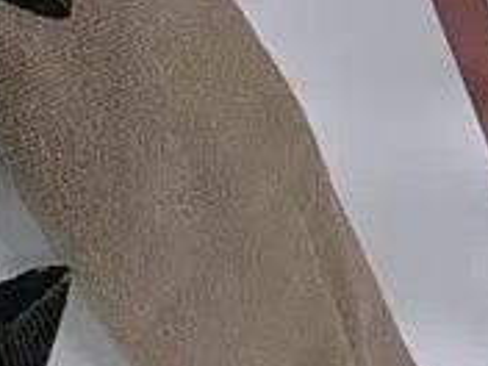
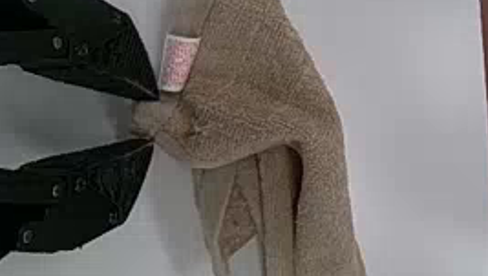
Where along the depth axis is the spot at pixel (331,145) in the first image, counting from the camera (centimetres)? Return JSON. {"estimate_cm": 37.2}
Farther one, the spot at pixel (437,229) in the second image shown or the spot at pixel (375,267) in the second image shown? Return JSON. {"estimate": "spot at pixel (437,229) in the second image shown"}
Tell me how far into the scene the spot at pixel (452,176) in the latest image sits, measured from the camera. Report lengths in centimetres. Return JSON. {"estimate_cm": 43.5}
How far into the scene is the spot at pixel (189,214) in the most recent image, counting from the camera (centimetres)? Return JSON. {"estimate_cm": 23.4}
